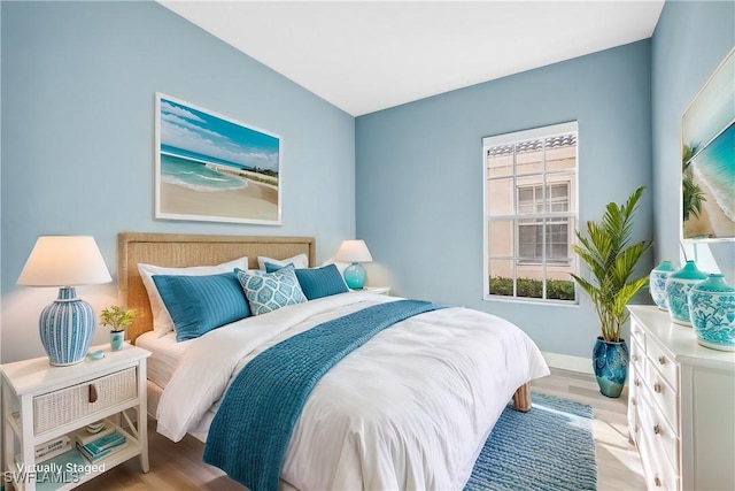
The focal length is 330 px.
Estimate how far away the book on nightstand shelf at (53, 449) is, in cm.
166.7
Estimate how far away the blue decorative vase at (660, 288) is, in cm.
184.9
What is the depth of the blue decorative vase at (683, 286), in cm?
149.0
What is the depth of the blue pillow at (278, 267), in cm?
287.2
